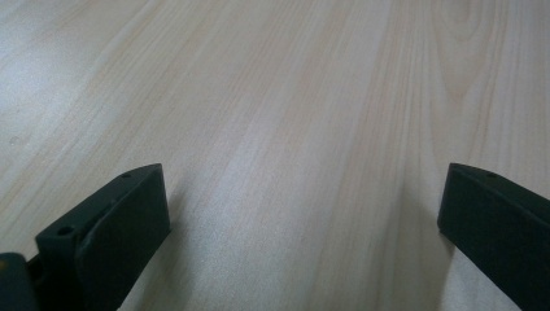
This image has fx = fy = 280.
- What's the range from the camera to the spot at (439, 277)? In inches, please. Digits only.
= 3.5
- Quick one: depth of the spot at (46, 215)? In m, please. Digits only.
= 0.097
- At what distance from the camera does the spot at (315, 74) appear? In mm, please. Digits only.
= 127
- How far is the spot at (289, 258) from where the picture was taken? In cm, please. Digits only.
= 9.2
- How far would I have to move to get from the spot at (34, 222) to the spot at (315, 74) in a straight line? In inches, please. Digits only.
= 4.8
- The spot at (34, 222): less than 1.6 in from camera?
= nope
